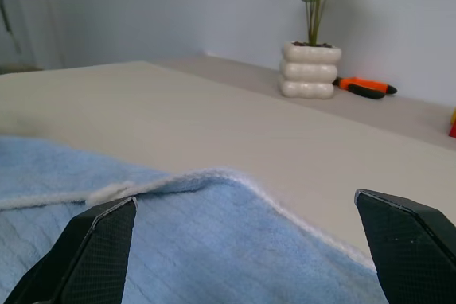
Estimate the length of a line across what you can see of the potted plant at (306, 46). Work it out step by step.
True size ≈ 8.5 cm
Edge pixels: (285, 45), (337, 48)
Size in the image = √((337 - 285)² + (48 - 45)²) = 52 px
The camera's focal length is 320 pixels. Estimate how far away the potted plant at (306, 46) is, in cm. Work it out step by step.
Depth = focal length × true size / size in the image = 320 × 8.5 / 52 = 52.3 cm
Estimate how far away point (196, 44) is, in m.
0.855
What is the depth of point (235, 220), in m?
0.219
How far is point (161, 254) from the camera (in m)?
0.184
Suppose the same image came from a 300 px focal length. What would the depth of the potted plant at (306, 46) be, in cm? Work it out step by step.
Depth = focal length × true size / size in the image = 300 × 8.5 / 52 = 49.0 cm
